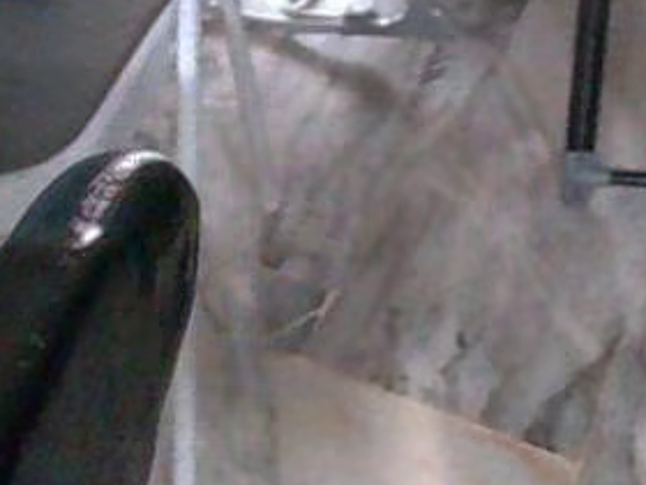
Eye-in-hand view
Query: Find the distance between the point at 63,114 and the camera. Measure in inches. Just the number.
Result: 24.2
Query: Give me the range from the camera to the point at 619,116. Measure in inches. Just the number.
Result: 46.5
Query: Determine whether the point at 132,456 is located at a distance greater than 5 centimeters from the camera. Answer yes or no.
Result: yes
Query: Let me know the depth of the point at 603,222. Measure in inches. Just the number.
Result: 41.6
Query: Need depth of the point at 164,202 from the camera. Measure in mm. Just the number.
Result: 93
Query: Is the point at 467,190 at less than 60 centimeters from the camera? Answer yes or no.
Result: no
